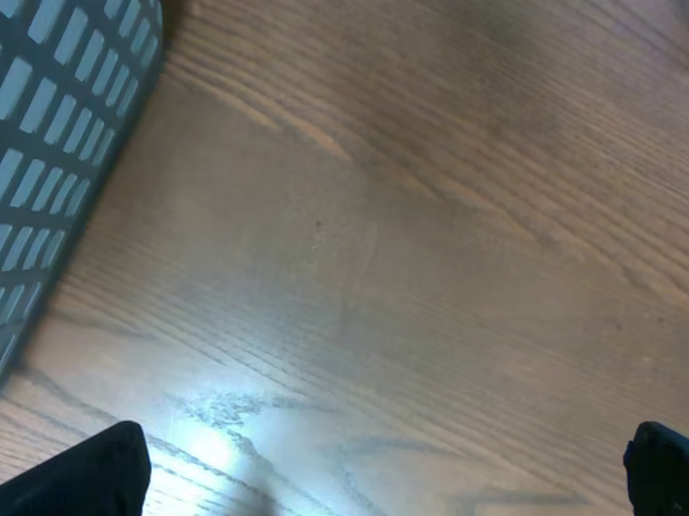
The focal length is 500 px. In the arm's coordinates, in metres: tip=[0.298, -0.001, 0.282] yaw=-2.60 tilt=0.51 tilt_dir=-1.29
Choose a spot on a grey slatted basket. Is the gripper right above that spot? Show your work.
Grey slatted basket: pixel (23, 75)
Where the gripper would land: (326, 333)
Gap right in the picture: about -0.138 m
Gap up in the picture: about 0.123 m
Picture right, in the arm's axes = (cos(yaw), sin(yaw)) = (cos(-2.60), sin(-2.60)) = (-0.857, -0.516)
Picture up, in the arm's axes = (-sin(yaw), cos(yaw)) = (0.516, -0.857)
Move = gap right * picture right + gap up * picture up = -0.138 * (-0.857, -0.516) + 0.123 * (0.516, -0.857) = (0.182, -0.034) m
New position = tip + move = (0.298, -0.001) + (0.182, -0.034) = (0.480, -0.035) m
Distance to move = sqrt(0.182^2 + (-0.034)^2) = 0.185 m
Lined up (within 0.02 m)? 0.185 >= 0.02, so no
